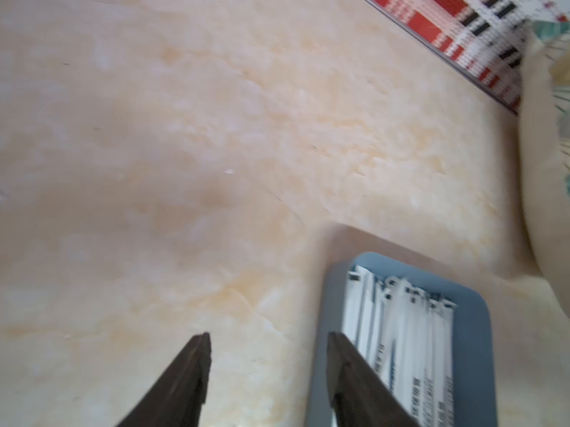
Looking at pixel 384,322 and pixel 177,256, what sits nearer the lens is pixel 177,256.
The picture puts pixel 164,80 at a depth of 19.6 cm.
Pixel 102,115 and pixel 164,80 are 5.7 cm apart.
